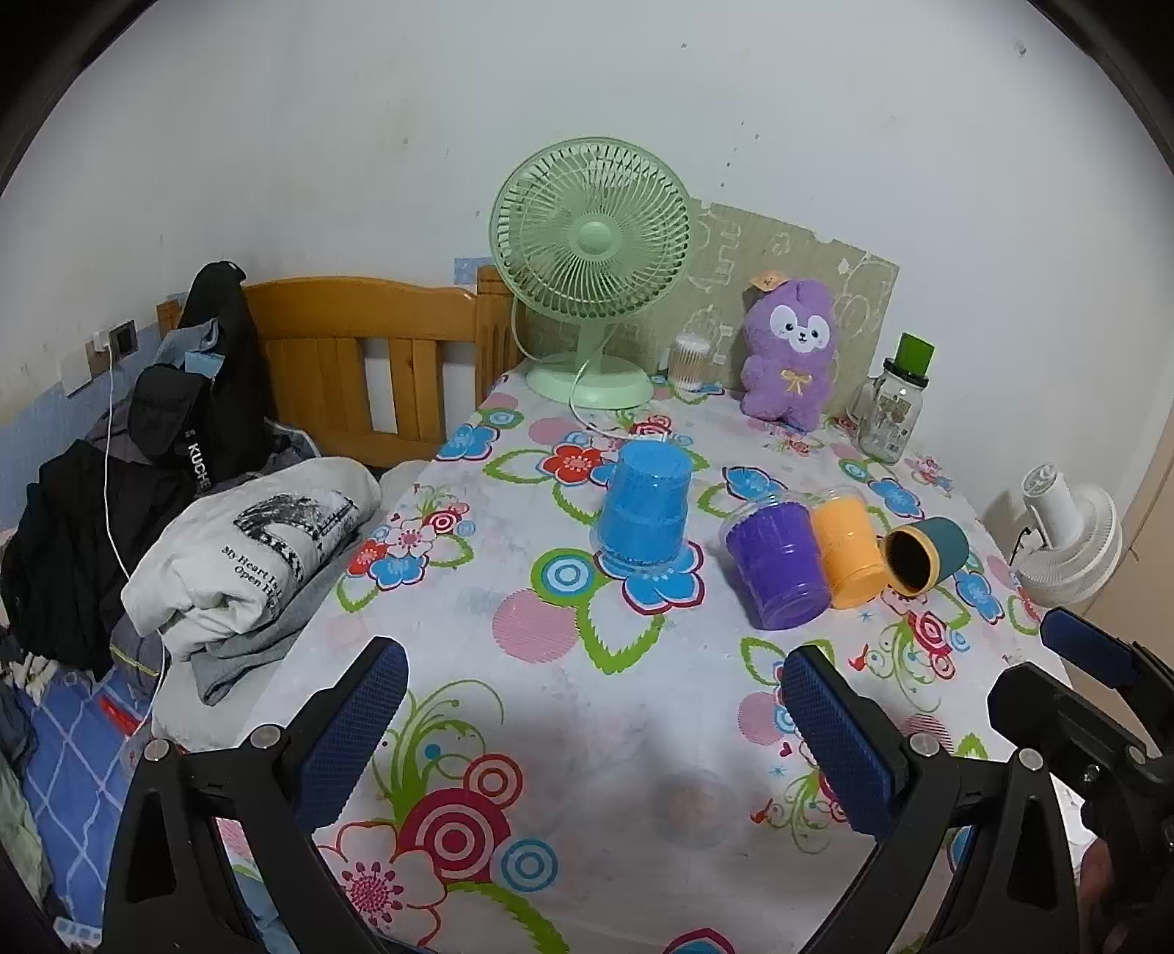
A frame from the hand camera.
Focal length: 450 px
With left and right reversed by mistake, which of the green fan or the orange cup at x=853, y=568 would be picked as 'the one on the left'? the orange cup
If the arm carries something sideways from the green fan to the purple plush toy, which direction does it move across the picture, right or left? right
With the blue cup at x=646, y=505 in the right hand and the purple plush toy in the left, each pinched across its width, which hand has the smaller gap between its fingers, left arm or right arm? right arm
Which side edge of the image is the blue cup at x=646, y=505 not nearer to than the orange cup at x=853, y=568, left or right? right
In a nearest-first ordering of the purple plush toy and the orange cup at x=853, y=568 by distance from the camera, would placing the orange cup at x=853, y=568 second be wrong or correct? wrong
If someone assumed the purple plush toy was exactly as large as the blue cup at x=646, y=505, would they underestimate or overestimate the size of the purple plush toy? underestimate
